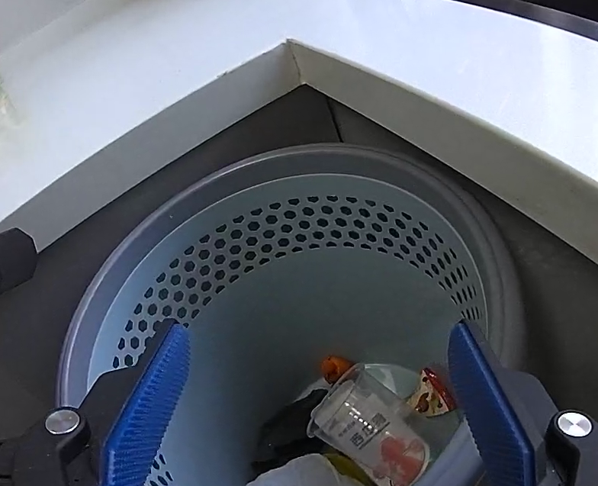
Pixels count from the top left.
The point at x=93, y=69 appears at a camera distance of 44.0 centimetres.
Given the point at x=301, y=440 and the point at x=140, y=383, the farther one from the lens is the point at x=301, y=440.
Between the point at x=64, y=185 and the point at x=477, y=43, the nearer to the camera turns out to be the point at x=477, y=43.
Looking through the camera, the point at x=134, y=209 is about 32.1 centimetres away.
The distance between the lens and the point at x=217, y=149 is 32.6 centimetres.
